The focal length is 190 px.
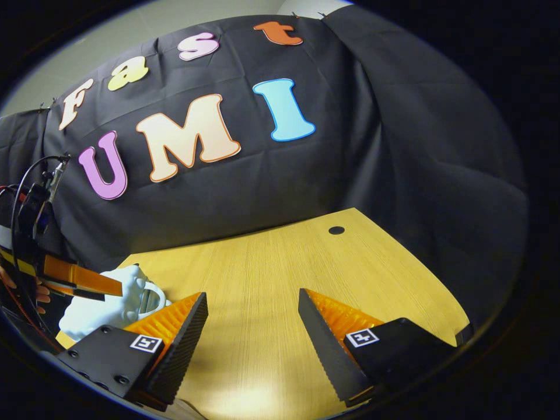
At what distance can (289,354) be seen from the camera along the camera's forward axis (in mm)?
248

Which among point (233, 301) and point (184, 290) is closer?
point (233, 301)

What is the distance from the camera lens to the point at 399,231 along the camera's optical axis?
78.5cm

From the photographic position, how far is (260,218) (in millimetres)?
749

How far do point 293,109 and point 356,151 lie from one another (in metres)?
0.319

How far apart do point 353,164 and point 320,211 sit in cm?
27.2

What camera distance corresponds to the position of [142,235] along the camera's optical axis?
2.224 feet

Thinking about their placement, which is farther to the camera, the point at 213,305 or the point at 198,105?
the point at 198,105

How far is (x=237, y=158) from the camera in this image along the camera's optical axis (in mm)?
649

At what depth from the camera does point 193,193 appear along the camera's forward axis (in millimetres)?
668

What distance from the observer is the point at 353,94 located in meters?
0.613

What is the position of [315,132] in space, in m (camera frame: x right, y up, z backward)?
(0.147, 0.340, -0.654)

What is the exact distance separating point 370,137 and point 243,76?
0.601 meters

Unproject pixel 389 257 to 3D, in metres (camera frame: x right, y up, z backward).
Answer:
(0.327, -0.149, -0.456)

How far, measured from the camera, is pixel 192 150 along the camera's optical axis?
2.006ft

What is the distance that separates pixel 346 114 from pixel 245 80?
431 millimetres

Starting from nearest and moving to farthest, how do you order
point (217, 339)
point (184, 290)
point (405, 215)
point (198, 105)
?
1. point (217, 339)
2. point (184, 290)
3. point (198, 105)
4. point (405, 215)
